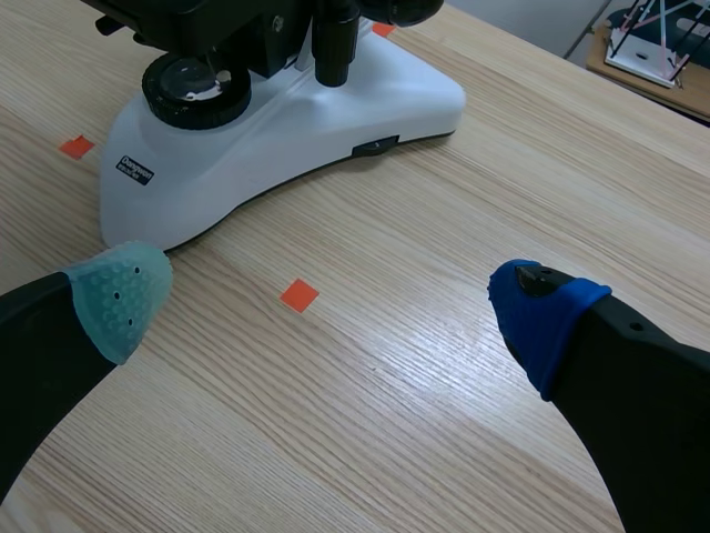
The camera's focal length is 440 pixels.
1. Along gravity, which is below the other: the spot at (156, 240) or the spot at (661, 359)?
The spot at (156, 240)
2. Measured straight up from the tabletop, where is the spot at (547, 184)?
0 mm
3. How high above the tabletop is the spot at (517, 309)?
187 mm
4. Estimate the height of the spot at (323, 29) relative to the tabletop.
119 mm
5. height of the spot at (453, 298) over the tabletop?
0 mm
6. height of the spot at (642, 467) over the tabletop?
203 mm
